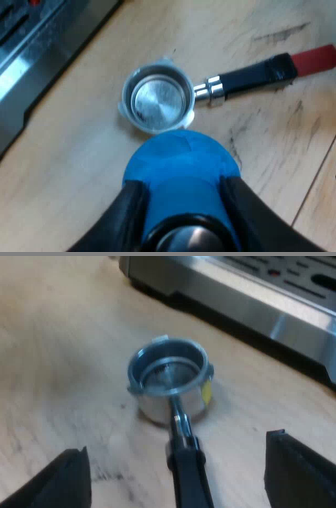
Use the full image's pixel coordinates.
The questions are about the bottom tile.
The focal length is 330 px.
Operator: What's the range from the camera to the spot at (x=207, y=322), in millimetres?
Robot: ~335 mm
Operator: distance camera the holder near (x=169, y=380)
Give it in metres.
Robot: ~0.263 m
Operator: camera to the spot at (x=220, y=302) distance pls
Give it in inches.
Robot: ~11.7 in
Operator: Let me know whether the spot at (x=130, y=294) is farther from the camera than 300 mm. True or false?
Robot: true
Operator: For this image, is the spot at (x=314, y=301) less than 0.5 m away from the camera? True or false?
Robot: true
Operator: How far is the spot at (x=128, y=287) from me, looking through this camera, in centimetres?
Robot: ~37.8 cm
